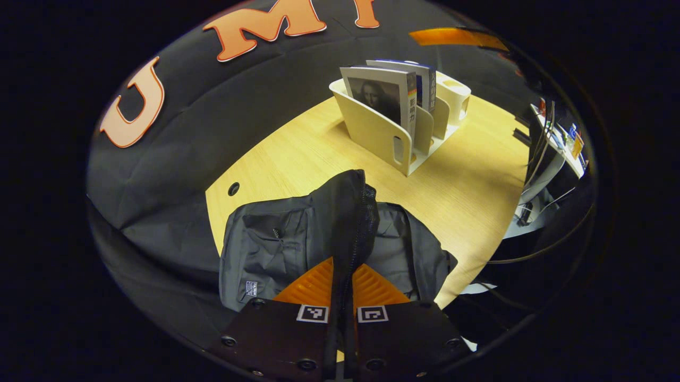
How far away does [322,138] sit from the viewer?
479 millimetres

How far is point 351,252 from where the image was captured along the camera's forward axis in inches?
4.85

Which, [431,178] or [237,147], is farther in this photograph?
[237,147]

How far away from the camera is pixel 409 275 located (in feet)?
0.722

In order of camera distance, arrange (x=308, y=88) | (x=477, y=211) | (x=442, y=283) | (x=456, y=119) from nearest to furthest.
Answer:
(x=442, y=283) < (x=477, y=211) < (x=456, y=119) < (x=308, y=88)

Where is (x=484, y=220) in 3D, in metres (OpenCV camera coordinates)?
(0.299, 0.061, 0.252)

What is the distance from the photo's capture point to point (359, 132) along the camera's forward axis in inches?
14.57

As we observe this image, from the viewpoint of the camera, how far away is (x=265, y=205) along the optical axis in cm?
31.7

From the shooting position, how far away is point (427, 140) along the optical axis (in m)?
0.311

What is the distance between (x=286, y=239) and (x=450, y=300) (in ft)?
1.096

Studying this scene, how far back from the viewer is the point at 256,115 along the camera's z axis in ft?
1.496

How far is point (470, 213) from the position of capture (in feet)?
0.885

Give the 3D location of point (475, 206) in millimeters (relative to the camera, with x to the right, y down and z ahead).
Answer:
(285, 28, 272)

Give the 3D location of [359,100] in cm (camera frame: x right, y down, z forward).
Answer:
(4.2, -22.2, 30.3)

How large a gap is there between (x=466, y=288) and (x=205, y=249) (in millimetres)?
961

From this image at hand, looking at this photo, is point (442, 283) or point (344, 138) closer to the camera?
point (442, 283)

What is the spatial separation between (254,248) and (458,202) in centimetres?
42.0

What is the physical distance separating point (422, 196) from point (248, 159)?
1.843 feet

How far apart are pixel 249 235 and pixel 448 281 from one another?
39.2 cm

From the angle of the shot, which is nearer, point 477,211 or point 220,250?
point 477,211

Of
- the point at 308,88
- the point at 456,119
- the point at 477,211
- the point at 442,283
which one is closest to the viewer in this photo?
the point at 442,283

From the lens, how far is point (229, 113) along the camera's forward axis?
37.8 cm

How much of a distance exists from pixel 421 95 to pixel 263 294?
511 mm
